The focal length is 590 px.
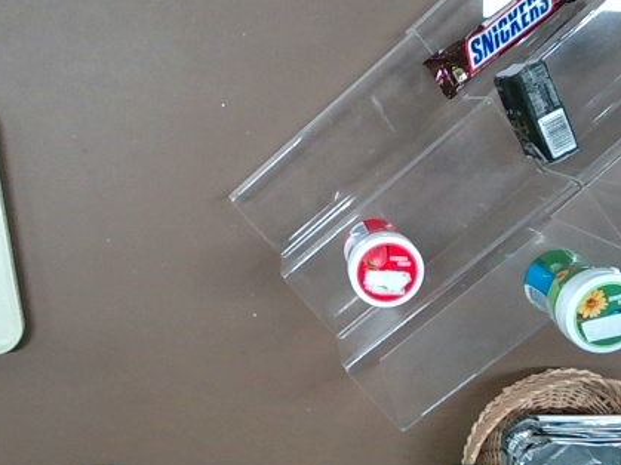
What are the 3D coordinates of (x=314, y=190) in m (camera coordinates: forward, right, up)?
(0.565, 0.004, 0.040)

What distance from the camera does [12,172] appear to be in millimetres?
558

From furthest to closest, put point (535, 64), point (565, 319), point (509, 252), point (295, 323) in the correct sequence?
1. point (295, 323)
2. point (509, 252)
3. point (535, 64)
4. point (565, 319)

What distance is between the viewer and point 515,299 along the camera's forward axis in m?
0.539

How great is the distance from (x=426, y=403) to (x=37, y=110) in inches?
17.37

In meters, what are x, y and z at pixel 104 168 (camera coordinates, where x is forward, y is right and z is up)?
(0.558, -0.191, 0.059)

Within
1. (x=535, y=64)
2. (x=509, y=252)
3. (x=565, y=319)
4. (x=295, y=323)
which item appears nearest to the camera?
(x=565, y=319)

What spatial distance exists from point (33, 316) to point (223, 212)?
0.217 metres

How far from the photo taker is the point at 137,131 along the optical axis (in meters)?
0.550

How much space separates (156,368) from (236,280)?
0.126m

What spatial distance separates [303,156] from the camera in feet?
1.822

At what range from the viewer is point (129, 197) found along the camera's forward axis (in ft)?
1.850

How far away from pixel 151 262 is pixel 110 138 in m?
0.122

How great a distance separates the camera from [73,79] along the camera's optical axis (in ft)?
1.776

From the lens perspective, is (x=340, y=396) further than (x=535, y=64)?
Yes

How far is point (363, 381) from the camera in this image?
0.595 m

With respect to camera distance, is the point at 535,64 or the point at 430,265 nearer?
the point at 535,64

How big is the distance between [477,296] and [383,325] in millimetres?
101

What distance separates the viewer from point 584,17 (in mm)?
524

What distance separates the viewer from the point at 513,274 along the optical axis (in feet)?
1.770

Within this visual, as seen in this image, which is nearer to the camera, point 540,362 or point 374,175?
point 374,175

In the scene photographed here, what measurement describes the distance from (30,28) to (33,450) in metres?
0.422

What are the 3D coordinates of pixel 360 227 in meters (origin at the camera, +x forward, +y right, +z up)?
(0.438, 0.037, 0.004)
